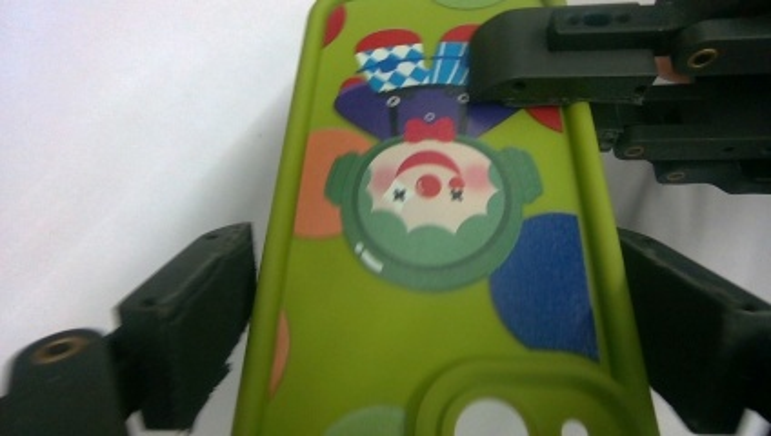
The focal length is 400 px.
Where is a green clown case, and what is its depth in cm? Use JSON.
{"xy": [442, 322], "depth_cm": 7.0}
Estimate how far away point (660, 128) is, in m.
0.099
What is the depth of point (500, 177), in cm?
8.1
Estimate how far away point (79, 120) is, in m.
0.175
